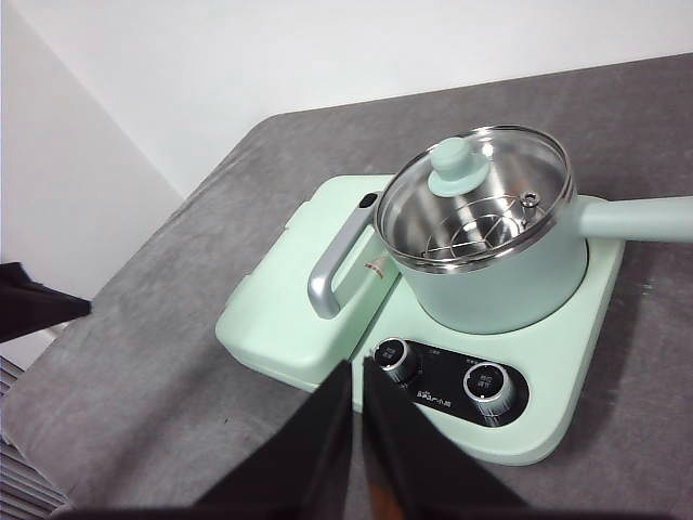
### Roughly how far is the pot handle seen at (323, 300) from the lid seen at (472, 200) in the actual scene? In centimeters, please.
approx. 15.5 cm

### open gripper how much for the lid? In centimeters, please.
approx. 9.7 cm

### how long is the lid actually, not in the image
In centimeters, please.
approx. 15.2 cm

